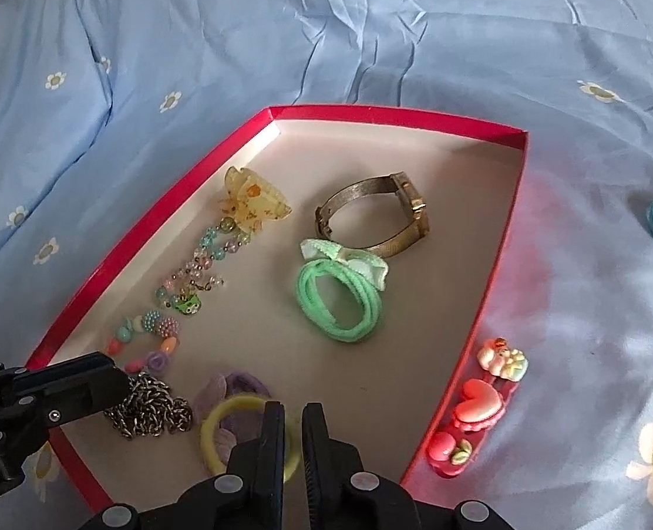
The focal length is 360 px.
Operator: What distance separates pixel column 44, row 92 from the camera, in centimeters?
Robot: Roughly 53.3 cm from the viewpoint.
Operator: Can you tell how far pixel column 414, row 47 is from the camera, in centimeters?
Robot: 35.6 cm or so.
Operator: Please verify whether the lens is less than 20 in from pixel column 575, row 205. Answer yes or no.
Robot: Yes.
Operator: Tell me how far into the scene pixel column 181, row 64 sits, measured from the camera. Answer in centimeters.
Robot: 51.0 cm or so.
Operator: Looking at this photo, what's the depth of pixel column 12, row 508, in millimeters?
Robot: 130 mm, roughly.
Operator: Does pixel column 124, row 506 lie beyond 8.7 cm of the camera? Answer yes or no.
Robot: No.
